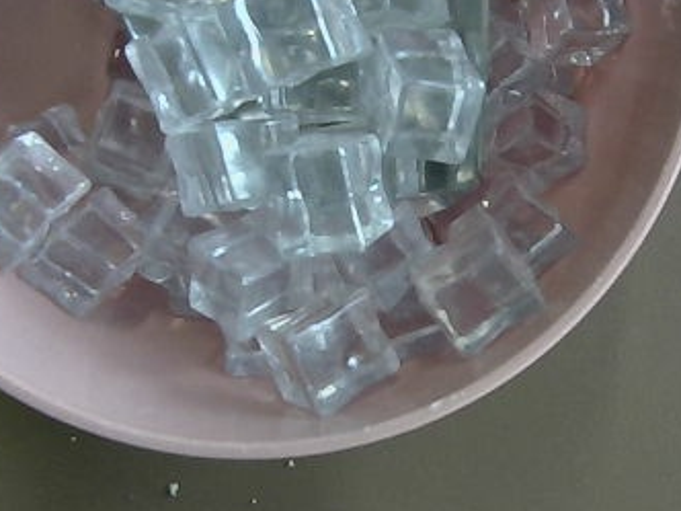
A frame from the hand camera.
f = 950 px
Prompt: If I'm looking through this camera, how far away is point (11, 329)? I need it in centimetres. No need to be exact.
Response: Estimated at 23 centimetres.

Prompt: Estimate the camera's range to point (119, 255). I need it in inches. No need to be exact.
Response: I'd estimate 10 inches.

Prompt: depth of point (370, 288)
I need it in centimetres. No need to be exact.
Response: I'd say 22 centimetres.

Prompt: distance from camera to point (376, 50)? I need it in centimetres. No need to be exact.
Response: 21 centimetres.

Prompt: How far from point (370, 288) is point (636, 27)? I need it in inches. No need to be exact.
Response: It comes to 4 inches.

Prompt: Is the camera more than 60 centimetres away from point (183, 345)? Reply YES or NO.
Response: NO

